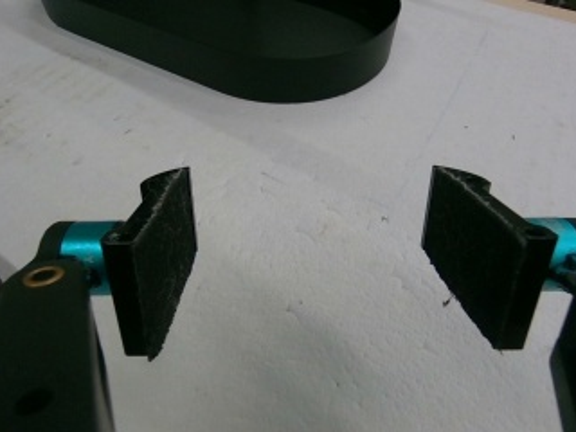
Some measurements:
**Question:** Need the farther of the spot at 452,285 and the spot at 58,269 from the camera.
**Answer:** the spot at 452,285

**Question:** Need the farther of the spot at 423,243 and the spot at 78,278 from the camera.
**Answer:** the spot at 423,243

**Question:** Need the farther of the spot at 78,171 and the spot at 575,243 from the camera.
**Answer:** the spot at 78,171

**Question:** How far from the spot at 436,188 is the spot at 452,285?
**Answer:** ~1.0in

